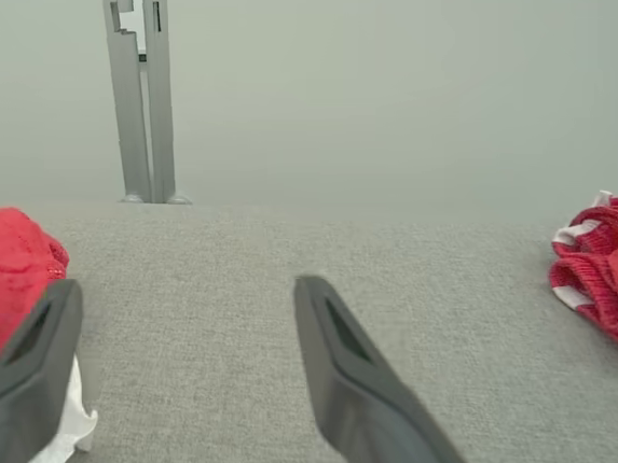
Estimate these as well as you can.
### Is the point at (118, 362) farther from the camera than the point at (399, 58)? Yes or no?
no

### Depth-wise, which is further back, the point at (540, 317) or the point at (452, 15)?
the point at (452, 15)

### Estimate how far the point at (540, 317) lies from the point at (205, 128) in the physical scene.
about 0.510 m

### please estimate depth for the point at (549, 142)
about 0.767 m

### Estimate how far from the lens the point at (175, 64) is.
about 0.689 m

### depth of the point at (205, 128)
about 0.733 m

